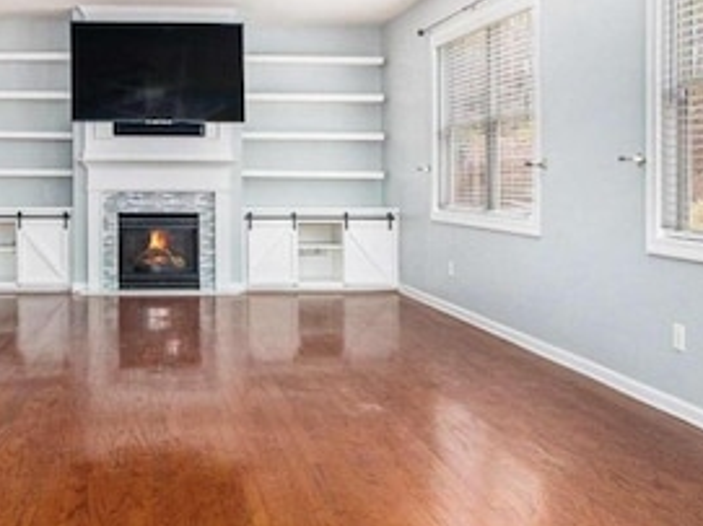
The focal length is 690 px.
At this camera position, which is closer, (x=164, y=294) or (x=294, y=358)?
(x=294, y=358)

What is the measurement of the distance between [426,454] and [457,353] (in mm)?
1790

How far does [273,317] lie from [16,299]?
7.87ft

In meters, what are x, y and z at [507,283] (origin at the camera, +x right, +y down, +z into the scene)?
(0.99, 0.12, 5.22)

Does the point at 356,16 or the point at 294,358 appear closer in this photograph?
the point at 294,358

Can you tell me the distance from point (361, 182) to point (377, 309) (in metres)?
1.83

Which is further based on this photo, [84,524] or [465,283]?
[465,283]

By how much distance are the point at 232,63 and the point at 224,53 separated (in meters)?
0.12

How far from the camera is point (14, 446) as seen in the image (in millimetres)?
2622

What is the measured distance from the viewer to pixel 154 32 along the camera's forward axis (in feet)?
19.8

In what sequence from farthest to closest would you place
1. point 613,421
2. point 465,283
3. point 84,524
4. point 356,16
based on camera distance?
point 356,16 > point 465,283 > point 613,421 > point 84,524

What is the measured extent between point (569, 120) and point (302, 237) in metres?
3.42

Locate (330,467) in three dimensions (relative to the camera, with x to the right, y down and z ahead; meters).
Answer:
(-0.11, 0.77, 2.74)

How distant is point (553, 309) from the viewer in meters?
4.67

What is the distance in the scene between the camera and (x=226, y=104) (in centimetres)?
629

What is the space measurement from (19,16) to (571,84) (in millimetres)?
4962

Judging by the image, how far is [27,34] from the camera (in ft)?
20.5

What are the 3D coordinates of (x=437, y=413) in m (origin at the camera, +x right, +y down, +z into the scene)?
(0.35, 0.69, 3.51)

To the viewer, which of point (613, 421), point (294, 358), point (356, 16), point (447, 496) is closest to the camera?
point (447, 496)

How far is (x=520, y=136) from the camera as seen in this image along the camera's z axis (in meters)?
5.14

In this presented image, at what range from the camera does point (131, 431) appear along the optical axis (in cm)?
291

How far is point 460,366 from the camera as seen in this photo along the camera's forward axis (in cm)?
439

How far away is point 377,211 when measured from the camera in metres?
7.16
